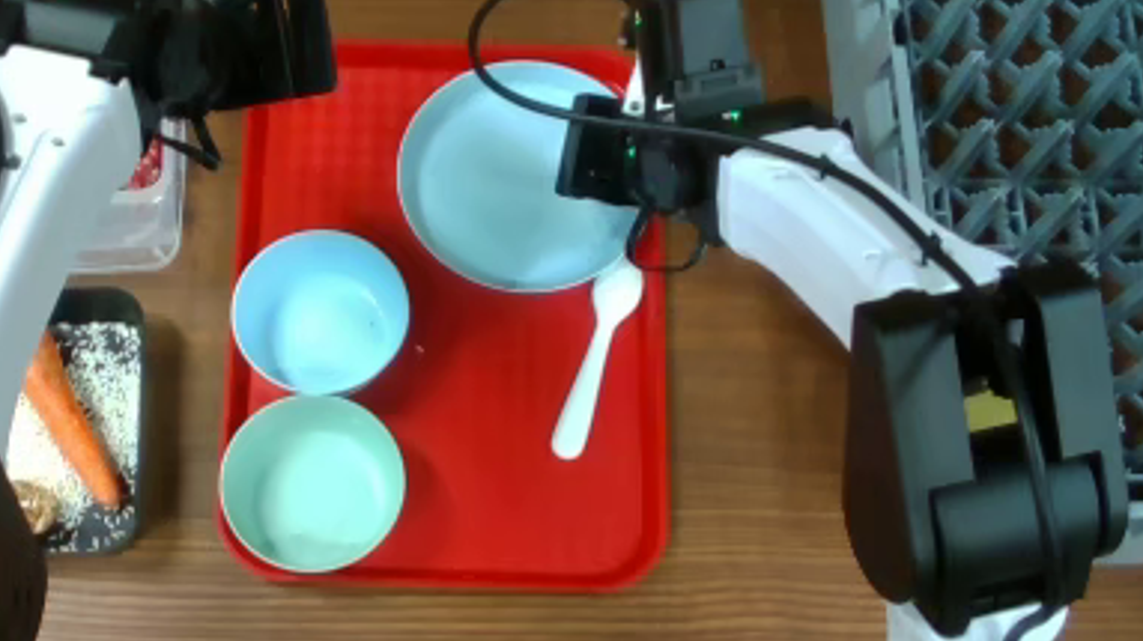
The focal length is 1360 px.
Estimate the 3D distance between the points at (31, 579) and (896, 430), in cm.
33.8
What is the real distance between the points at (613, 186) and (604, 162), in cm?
1.7
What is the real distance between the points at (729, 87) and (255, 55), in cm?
26.3
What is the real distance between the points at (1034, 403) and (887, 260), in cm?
8.6
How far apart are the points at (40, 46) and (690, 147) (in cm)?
34.4
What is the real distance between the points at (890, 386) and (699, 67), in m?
0.297
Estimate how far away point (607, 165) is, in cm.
88.1
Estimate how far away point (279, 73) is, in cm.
73.7
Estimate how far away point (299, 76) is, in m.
0.756
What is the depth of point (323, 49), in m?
0.750
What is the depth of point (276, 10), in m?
0.730
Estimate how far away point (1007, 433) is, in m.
0.552
